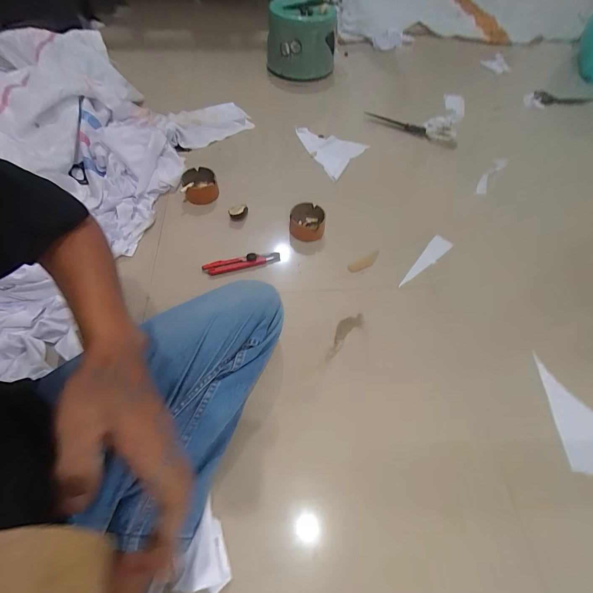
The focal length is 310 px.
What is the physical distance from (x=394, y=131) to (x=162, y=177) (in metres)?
0.721

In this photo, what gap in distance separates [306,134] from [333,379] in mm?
748

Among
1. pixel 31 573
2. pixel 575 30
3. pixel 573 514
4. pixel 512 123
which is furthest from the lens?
pixel 575 30

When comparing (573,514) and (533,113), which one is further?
(533,113)

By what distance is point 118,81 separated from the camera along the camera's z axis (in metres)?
0.943

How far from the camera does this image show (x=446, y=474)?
53.7cm

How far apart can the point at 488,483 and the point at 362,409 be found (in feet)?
0.773

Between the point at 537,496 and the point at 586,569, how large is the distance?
0.300 ft

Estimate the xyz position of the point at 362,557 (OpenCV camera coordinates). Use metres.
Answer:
(0.099, 0.391, 0.465)

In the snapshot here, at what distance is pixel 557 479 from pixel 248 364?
0.528m

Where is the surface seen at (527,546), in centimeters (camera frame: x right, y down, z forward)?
(35.2, 38.1, 47.2)

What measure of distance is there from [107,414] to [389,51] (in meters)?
1.815

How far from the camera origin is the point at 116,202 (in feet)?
2.365

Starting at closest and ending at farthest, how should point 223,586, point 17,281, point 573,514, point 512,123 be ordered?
point 223,586, point 573,514, point 17,281, point 512,123

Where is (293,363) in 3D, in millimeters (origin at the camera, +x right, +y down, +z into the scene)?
(-5, 123, 572)

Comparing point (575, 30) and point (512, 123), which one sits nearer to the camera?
point (512, 123)

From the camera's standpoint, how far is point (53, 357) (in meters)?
0.556

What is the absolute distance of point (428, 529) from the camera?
500 millimetres

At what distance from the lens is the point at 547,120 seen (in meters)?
1.166

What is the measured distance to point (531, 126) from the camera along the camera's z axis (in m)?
1.173

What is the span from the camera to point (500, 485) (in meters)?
0.519

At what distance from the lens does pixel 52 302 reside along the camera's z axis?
1.992 ft

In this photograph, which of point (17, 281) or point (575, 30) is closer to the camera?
point (17, 281)
